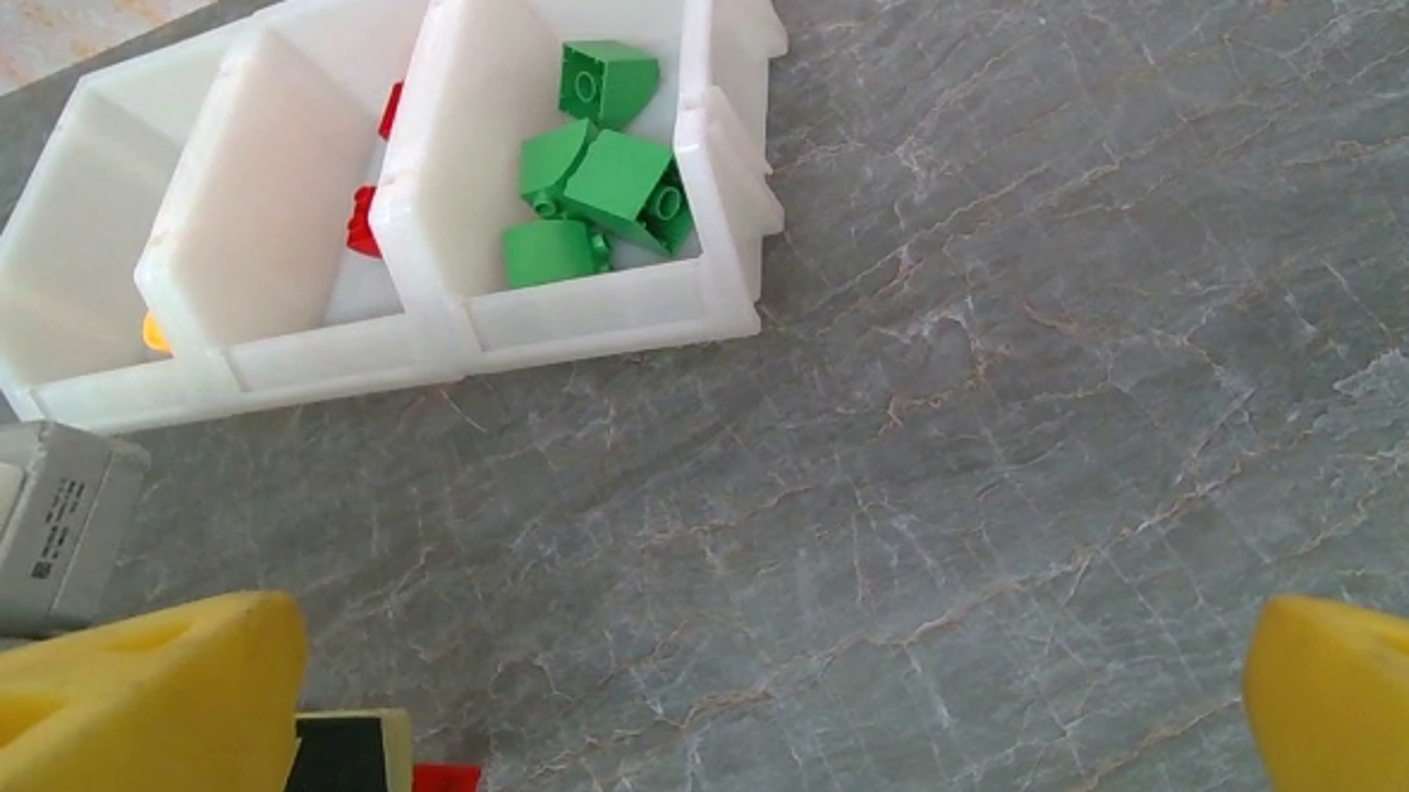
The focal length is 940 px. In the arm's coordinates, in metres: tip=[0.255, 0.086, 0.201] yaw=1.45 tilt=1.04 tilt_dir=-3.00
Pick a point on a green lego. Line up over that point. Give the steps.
Green lego: pixel (608, 82)
Where the gripper would land: (1067, 762)
Gap right in the picture ≈ -0.148 m
Gap up in the picture ≈ 0.263 m
Picture right, in the arm's axes = (cos(yaw), sin(yaw)) = (cos(1.45), sin(1.45)) = (0.121, 0.993)
Picture up, in the arm's axes = (-sin(yaw), cos(yaw)) = (-0.993, 0.121)
Move = gap right * picture right + gap up * picture up = -0.148 * (0.121, 0.993) + 0.263 * (-0.993, 0.121) = (-0.279, -0.115) m
New position = tip + move = (0.255, 0.086) + (-0.279, -0.115) = (-0.024, -0.029) m
Distance to move = sqrt((-0.279)^2 + (-0.115)^2) = 0.302 m
Lined up to begin with (within 0.02 m)? 0.302 >= 0.02, so no
